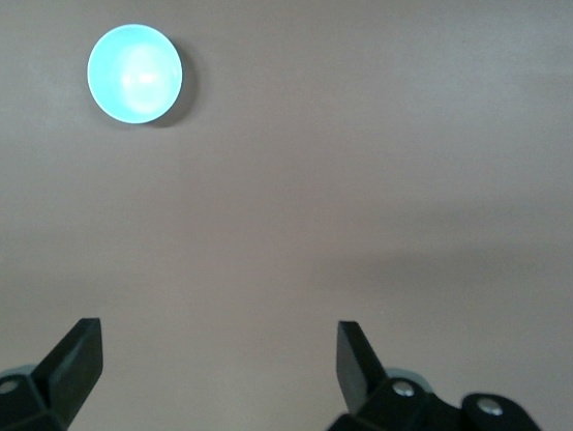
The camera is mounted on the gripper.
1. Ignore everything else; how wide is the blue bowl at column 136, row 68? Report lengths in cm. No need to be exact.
Best guess: 12 cm.
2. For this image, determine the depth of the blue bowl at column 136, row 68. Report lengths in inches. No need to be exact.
Around 21 in.
